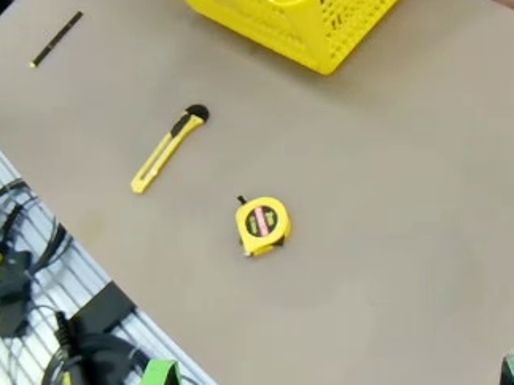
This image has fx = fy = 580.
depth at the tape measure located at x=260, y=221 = 0.646 m.
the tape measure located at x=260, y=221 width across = 0.061 m.
